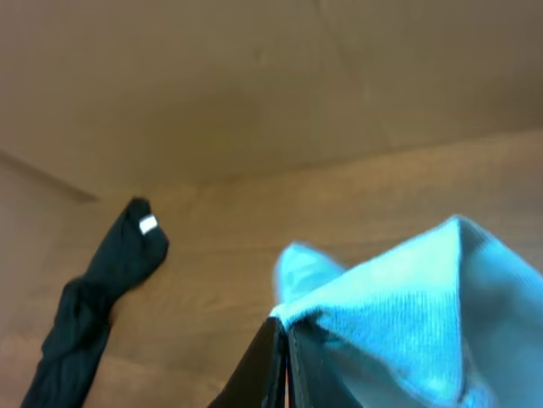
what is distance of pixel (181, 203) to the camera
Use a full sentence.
From the viewpoint of this photo, pixel (181, 203) is 814 millimeters away.
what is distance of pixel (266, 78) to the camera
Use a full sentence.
From the viewpoint of this photo, pixel (266, 78) is 498 millimeters away.
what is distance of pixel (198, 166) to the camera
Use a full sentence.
From the viewpoint of this photo, pixel (198, 166) is 747 millimeters away.
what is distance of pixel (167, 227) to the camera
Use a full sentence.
From the viewpoint of this photo, pixel (167, 227) is 796 millimeters away.
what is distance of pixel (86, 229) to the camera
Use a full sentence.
From the viewpoint of this photo, pixel (86, 229) is 986 millimeters away.
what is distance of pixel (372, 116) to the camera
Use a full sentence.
From the viewpoint of this photo, pixel (372, 116) is 521 millimeters away.
